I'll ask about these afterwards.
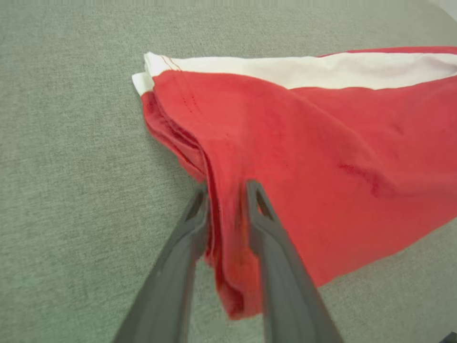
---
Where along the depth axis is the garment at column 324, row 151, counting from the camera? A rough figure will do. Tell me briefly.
Approximately 162 mm.

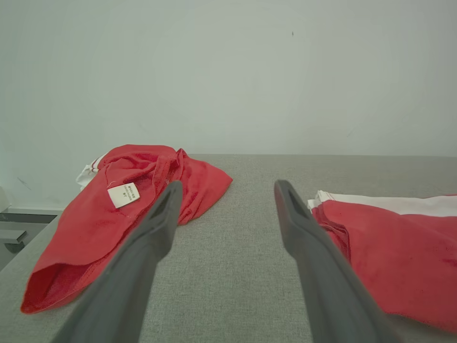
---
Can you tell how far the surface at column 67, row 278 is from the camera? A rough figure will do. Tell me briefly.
I'd estimate 227 mm.

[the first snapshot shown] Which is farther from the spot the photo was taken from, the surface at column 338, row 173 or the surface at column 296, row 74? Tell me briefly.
The more distant is the surface at column 296, row 74.

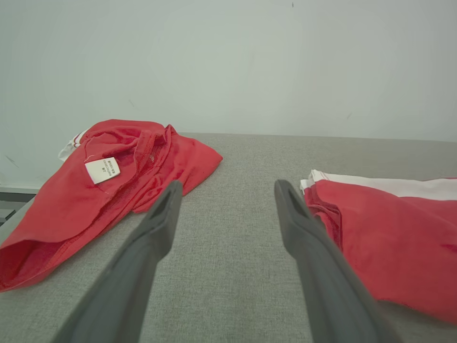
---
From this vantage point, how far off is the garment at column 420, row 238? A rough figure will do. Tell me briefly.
Depth: 199 mm.

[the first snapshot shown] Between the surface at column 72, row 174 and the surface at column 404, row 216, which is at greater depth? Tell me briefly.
The surface at column 404, row 216, I'd say.

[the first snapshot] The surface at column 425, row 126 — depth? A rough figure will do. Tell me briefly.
Close to 199 mm.

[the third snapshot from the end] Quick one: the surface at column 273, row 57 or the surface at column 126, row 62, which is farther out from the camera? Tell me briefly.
The surface at column 273, row 57, it's more distant.

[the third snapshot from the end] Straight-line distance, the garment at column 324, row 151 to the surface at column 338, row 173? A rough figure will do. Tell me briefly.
They're about 18 mm apart.

